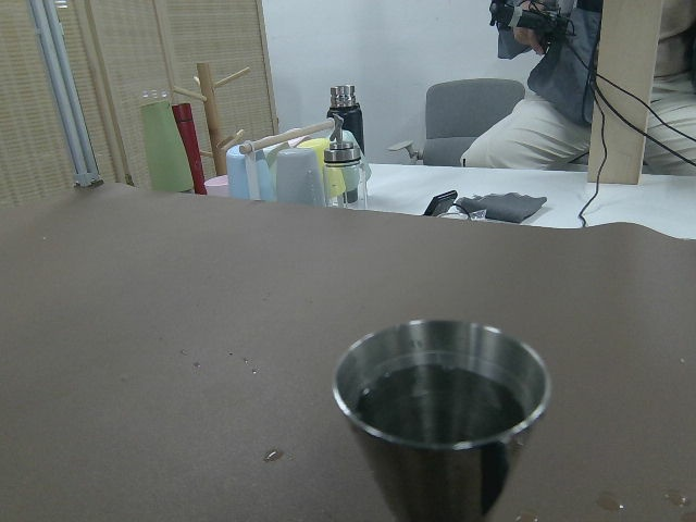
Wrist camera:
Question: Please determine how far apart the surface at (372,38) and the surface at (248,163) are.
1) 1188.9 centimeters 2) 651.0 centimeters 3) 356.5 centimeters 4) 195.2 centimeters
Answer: 4

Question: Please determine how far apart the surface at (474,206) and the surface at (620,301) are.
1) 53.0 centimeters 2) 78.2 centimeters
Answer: 1

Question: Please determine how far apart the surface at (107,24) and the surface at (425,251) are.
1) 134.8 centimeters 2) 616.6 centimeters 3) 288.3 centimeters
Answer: 1

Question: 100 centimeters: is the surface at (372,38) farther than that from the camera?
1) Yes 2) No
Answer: 1

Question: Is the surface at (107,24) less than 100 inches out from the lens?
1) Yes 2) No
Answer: 1

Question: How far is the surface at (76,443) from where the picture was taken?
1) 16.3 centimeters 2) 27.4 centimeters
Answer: 2

